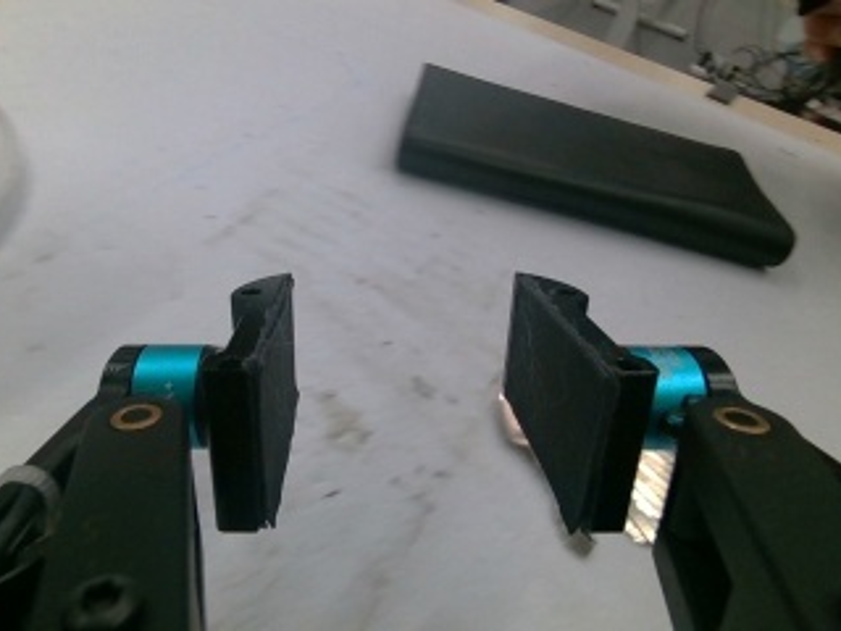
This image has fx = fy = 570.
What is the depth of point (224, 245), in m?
0.22
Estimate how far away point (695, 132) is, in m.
0.38
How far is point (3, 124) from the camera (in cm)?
22.7
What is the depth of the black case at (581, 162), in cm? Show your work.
Real span ≈ 18.4 cm
Opposite edges: (410, 116), (780, 217)
Apparent span = sqrt((780 - 410)^2 + (217 - 116)^2) = 384 px
Distance = focal length * real span / apparent span = 570 * 18.4 / 384 = 27.3 cm
